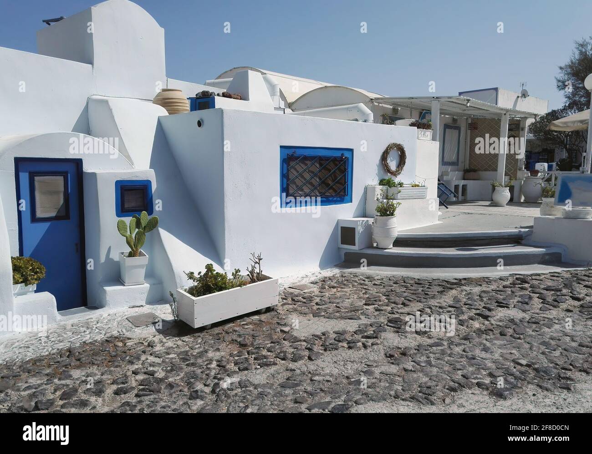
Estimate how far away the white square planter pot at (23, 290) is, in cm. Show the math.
Edges: (13, 290), (36, 287)
True size ≈ 29.2 cm
Size in the image = √((36 - 13)² + (290 - 287)²) = 23 px
Focal length ≈ 450 px
Distance = focal length × true size / size in the image = 450 × 29.2 / 23 = 571.3 cm
